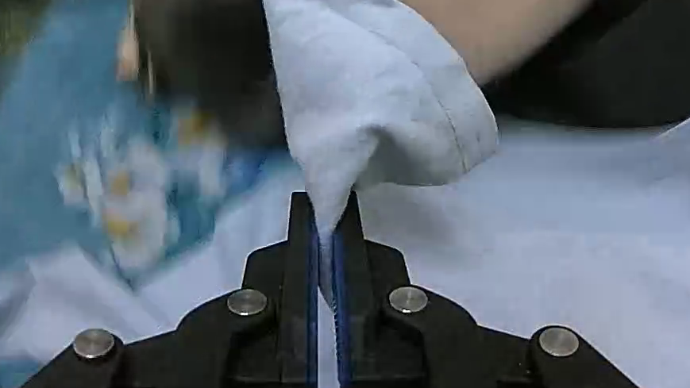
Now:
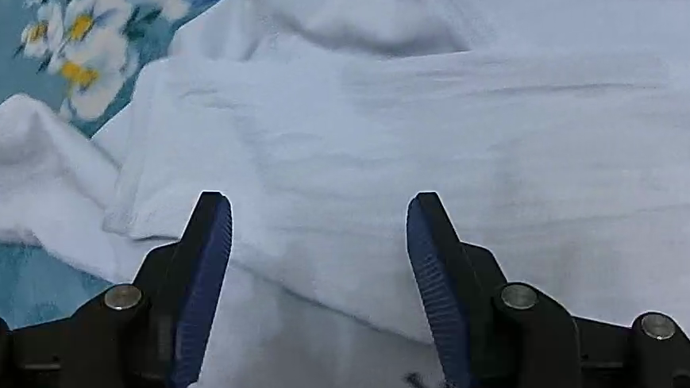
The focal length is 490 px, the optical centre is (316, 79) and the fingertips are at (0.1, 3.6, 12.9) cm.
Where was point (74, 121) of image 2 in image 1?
[117, 269]
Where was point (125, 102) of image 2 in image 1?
[168, 263]
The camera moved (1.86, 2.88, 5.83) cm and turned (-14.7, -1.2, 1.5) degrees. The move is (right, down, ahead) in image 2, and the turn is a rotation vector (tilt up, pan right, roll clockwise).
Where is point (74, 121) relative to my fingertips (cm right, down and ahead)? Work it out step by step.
Same point in image 1: (117, 269)
Lens distortion: large, but it mostly cancels out here
Corrected for the turn = (117, 269) rotated by (14.7, 1.2, -1.5) degrees = (144, 138)
Disparity in x = 144 − 74 = 70 px
Pixels from centre = 144 − 316 = -172 px
Depth = (focal length × move right − pixels from centre × move ahead) ÷ disparity = (490 × 1.86 − (-172) × 5.83) ÷ 70 = (911.4 − (-1002.76)) ÷ 70 = 1914.16 ÷ 70 = 27.3 cm
Right of the camera ≈ -14.8 cm
Down from the camera ≈ 2.5 cm
From the fingertips = (right, down, depth) − fingertips = (-14.8, 2.5, 27.3) − (0.1, 3.6, 12.9) = (-14.9, -1.1, 14.4) cm
Between the fingers? no
